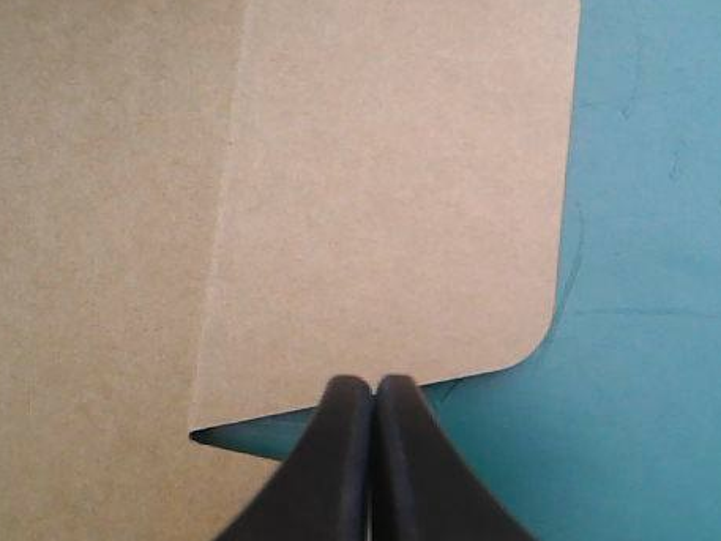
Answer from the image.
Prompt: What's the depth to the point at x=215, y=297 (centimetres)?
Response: 23.5 centimetres

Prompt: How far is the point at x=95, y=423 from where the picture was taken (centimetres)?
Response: 23.2 centimetres

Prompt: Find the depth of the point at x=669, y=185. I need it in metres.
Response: 0.229 metres

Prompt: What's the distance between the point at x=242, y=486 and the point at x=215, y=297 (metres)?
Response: 0.055 metres

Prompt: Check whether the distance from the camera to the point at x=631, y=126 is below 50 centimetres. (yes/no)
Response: yes

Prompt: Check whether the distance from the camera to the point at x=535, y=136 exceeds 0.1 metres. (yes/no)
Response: yes

